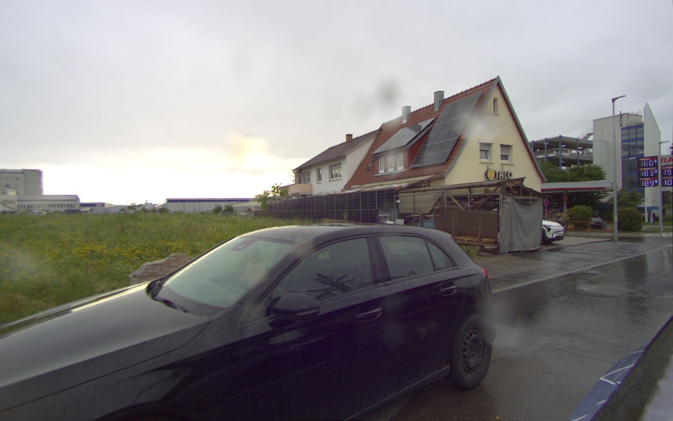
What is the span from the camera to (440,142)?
21.3 m

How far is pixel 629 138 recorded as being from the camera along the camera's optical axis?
65.2 metres

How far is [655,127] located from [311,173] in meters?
70.5

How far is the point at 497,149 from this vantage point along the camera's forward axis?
21.0 m

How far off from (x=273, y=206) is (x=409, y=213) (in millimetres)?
22835

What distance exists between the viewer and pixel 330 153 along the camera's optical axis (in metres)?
34.8

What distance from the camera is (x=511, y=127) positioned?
21.5 meters

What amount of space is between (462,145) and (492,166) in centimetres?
280

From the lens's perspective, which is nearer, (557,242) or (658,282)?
(658,282)

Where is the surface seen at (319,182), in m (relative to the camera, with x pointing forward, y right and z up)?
(34.98, -1.21, 2.30)

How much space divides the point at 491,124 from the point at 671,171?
28978 mm

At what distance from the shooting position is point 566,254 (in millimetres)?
12468

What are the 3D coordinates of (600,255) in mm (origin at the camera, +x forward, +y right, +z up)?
(12689, 9781, -1716)

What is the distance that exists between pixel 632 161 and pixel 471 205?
72.1 metres

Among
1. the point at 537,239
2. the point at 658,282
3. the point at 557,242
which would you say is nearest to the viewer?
the point at 658,282

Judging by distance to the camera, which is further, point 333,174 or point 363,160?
point 333,174

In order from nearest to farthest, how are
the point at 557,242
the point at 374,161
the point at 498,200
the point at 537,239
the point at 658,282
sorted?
the point at 658,282
the point at 537,239
the point at 498,200
the point at 557,242
the point at 374,161

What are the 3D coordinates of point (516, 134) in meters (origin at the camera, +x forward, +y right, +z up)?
(21.70, 11.54, 4.33)

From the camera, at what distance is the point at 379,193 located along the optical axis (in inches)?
753

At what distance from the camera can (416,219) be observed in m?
16.6

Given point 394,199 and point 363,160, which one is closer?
point 394,199

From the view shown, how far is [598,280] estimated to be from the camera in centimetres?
809

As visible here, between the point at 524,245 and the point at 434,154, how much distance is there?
378 inches
